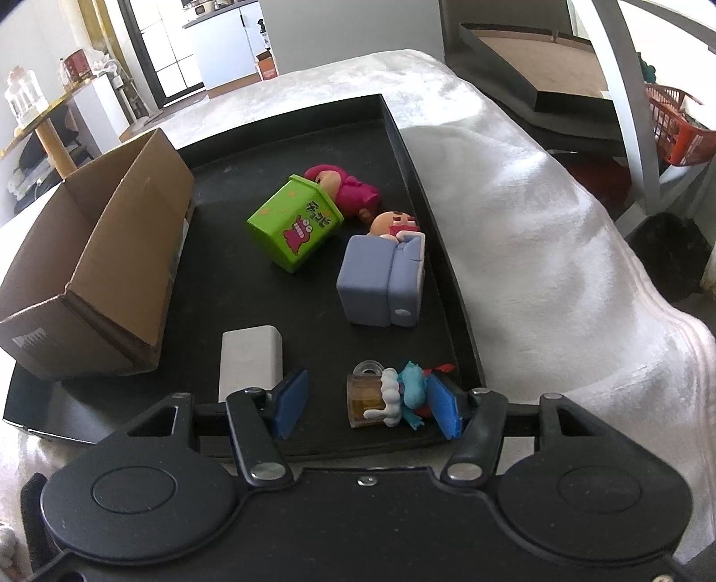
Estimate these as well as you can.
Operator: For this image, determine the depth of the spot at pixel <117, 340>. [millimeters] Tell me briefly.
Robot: Somewhere near 152 mm.
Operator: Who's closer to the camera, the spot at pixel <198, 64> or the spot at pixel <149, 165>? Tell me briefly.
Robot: The spot at pixel <149, 165> is closest.
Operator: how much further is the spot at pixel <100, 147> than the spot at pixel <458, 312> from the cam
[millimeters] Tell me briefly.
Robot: Depth difference is 1075 mm.
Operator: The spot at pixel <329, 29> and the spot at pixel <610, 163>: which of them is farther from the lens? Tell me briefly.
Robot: The more distant is the spot at pixel <329, 29>.
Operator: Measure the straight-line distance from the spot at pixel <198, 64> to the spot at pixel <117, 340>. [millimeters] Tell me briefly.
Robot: Just about 2796 mm.
